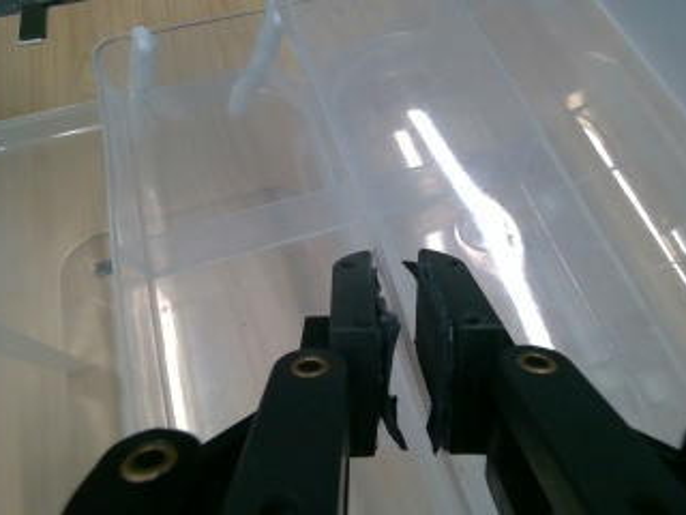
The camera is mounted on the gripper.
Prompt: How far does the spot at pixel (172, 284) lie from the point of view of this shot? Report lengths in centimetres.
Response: roughly 30.7 centimetres

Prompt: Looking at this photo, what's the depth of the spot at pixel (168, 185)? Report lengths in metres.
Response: roughly 0.338 metres

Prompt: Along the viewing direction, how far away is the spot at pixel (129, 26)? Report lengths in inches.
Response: roughly 16.4 inches

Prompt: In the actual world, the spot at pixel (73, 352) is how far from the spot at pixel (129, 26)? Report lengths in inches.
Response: roughly 11.5 inches

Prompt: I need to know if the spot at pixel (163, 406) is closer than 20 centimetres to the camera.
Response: no

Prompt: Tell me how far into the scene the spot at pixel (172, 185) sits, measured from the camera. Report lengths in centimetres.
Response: roughly 33.9 centimetres

